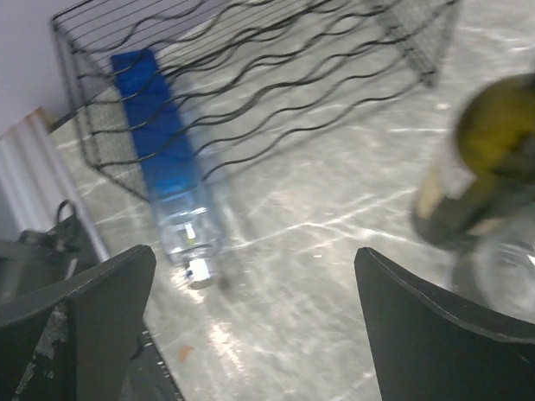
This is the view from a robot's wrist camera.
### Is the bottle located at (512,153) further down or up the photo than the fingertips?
up

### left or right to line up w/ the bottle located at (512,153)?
right

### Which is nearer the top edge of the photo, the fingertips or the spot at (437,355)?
the fingertips

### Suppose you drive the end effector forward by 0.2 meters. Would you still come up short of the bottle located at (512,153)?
nope

